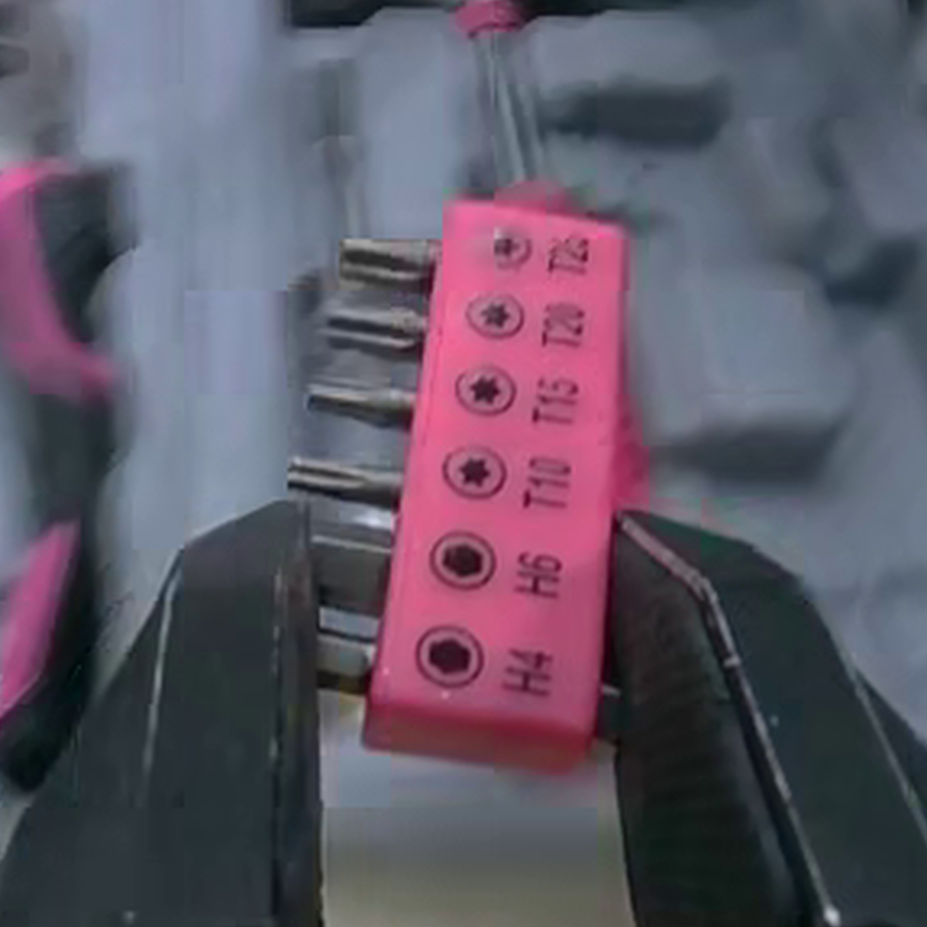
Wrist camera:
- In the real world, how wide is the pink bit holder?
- 1.7 cm
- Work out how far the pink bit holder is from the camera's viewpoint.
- 9.6 cm
